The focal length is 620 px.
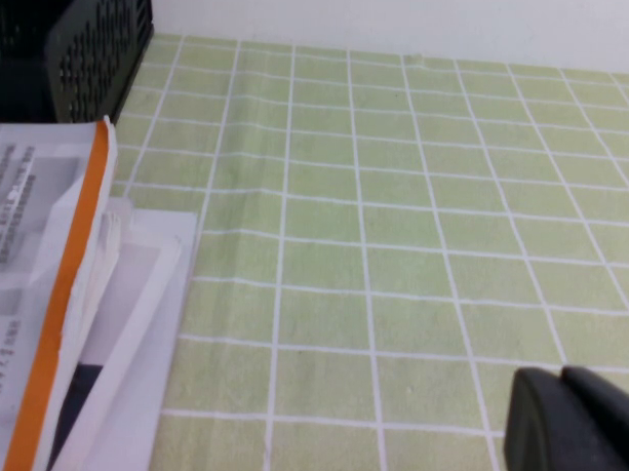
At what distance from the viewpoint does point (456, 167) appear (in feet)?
1.463

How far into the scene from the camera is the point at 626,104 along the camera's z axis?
21.51 inches

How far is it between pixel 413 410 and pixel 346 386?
32 mm

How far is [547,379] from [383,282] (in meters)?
0.242

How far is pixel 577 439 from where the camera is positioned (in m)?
0.088

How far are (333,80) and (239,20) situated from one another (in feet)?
0.344

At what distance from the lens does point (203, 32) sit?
1.823 feet

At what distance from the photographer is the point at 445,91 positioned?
1.737ft

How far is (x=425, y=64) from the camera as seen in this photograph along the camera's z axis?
1.855 feet

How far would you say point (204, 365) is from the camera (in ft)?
0.951

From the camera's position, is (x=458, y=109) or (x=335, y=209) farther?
(x=458, y=109)

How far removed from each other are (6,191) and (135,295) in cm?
7.0

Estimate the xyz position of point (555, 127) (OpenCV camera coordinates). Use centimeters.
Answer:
(19.2, -8.6, 50.4)

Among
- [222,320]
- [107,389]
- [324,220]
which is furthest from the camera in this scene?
[324,220]

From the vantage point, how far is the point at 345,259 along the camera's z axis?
1.178 feet

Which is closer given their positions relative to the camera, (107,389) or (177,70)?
(107,389)

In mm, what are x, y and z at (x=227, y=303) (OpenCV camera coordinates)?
(-45, 35, 321)

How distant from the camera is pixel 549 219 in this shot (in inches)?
16.23

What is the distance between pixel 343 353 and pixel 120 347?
4.22 inches

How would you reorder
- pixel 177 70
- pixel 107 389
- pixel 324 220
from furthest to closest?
pixel 177 70, pixel 324 220, pixel 107 389

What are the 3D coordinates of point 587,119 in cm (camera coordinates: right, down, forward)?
(22.4, -9.5, 51.9)

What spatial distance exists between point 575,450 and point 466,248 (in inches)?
11.82

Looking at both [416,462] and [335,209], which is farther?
[335,209]
